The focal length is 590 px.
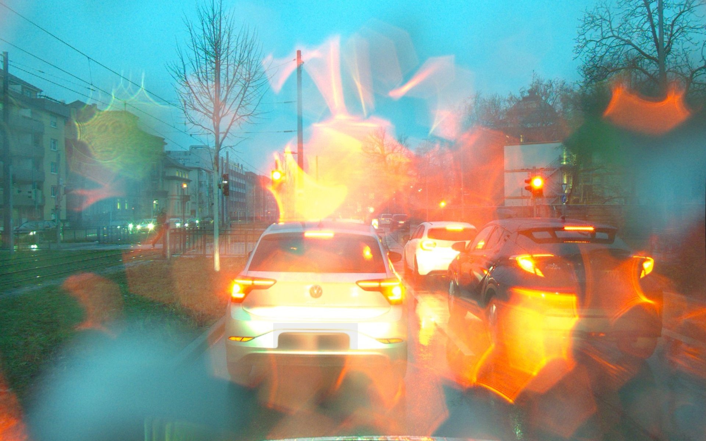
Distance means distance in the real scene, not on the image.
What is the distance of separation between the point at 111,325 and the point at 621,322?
20.4 feet

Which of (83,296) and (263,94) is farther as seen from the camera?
(263,94)

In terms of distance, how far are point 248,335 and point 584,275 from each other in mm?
3401

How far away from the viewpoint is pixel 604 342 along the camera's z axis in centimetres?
595

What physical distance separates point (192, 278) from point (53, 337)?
6488 mm

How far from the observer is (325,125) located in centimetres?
3160

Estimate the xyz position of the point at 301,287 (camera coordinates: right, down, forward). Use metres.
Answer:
(-0.49, 0.58, 5.13)

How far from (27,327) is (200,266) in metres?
9.26

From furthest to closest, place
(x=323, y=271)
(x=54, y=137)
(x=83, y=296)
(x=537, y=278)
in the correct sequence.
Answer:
(x=54, y=137), (x=83, y=296), (x=537, y=278), (x=323, y=271)

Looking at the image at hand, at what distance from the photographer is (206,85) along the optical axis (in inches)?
575

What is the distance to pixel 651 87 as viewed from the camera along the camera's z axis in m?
14.2

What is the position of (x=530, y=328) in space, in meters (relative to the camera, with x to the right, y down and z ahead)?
(1.76, 1.09, 6.11)

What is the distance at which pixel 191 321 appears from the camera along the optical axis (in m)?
7.87

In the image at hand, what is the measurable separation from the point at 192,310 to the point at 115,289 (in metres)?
3.67

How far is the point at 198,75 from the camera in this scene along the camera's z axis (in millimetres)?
13871

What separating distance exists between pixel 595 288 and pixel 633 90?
9.97 m

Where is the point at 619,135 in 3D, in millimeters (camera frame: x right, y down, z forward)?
(6377, -1908, 14515)

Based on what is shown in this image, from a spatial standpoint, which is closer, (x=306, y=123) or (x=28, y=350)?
(x=28, y=350)

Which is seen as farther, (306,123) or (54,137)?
(54,137)

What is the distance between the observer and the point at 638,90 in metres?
14.3

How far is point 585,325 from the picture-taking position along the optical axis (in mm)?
6051

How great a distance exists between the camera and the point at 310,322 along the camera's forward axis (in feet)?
16.7

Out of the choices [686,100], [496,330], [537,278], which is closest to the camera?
[537,278]
